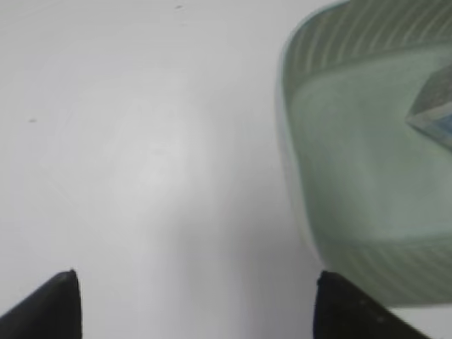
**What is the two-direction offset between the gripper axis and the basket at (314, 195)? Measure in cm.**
Right: 8.3 cm / down: 3.2 cm.

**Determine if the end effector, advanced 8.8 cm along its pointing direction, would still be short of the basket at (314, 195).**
Yes.

